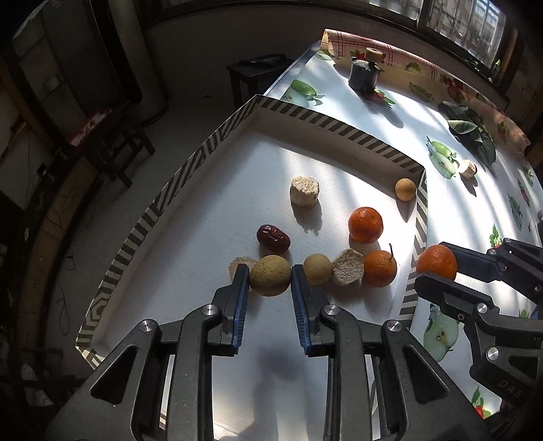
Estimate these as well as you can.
Query: How far does the red date at 270,236 extend at its longest? (Unit: inches) Digits only.
Result: 1
Query: How far does the red date at 270,236 sit from the tan fruit at 406,189? (Unit: inches) Digits only.
Result: 6
Query: Give me the depth of the tan fruit at 406,189. (Unit: inches) Digits only.
Result: 7
